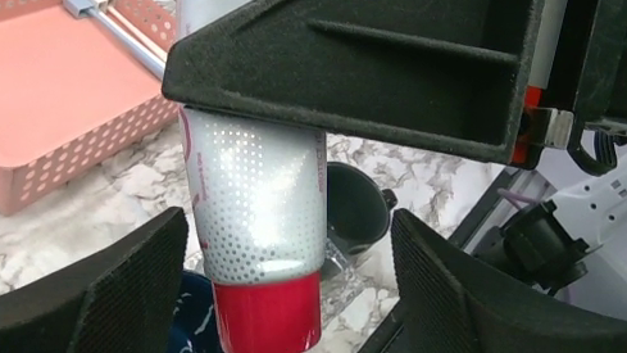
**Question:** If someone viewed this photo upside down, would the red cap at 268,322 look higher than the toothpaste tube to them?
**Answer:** yes

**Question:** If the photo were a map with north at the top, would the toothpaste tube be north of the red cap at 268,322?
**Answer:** yes

